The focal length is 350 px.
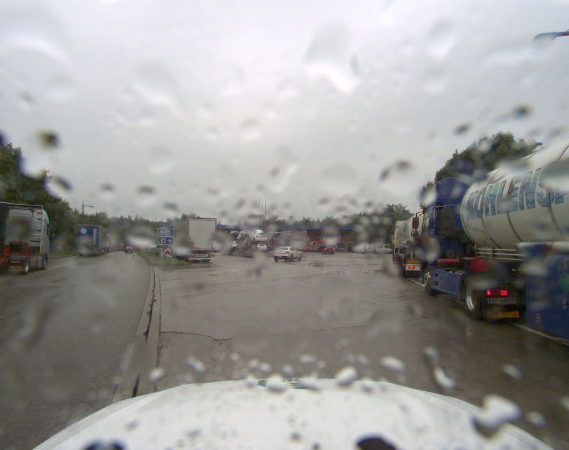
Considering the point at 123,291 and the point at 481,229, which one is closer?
the point at 481,229

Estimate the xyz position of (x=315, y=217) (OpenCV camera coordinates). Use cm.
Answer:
(480, -101, 5550)

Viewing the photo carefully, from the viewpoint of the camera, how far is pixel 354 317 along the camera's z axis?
7376mm

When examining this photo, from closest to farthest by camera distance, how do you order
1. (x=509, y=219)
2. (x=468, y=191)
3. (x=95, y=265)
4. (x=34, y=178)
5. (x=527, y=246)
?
(x=527, y=246) < (x=509, y=219) < (x=468, y=191) < (x=34, y=178) < (x=95, y=265)

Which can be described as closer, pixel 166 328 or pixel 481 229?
pixel 166 328

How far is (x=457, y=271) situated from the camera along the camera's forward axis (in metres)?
8.64

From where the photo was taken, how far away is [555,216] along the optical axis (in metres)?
5.21

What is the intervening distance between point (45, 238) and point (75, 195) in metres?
25.8

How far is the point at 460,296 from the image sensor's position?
803 centimetres

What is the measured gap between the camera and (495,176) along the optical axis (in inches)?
289

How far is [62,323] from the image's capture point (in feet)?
21.9

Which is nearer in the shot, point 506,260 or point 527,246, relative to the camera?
point 527,246

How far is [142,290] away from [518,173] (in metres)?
10.7

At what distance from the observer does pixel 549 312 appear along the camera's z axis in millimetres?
4978

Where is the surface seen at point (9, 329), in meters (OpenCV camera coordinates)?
(-5.04, 1.89, 6.26)

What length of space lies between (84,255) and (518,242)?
49.0 meters

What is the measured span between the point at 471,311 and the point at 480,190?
2582 millimetres

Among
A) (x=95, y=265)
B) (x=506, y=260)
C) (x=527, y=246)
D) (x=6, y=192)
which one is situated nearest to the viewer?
(x=527, y=246)

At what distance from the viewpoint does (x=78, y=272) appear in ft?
145

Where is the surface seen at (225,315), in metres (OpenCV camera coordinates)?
(-1.31, 1.97, 7.59)

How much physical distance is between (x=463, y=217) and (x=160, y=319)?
7.25m

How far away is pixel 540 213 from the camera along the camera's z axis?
5.54m

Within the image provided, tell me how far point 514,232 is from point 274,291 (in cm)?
699
